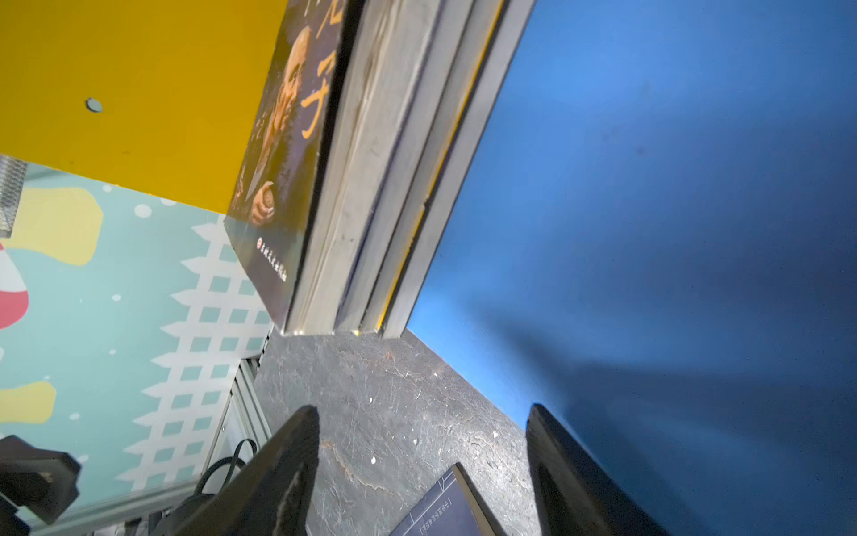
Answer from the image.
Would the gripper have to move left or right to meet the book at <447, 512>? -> Right.
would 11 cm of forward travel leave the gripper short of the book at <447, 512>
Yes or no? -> No.
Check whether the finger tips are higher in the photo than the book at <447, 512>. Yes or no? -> Yes.
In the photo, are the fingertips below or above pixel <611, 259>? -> Below.
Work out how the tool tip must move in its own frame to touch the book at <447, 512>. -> Right by 2.5 cm, down by 21.6 cm, forward by 7.7 cm.
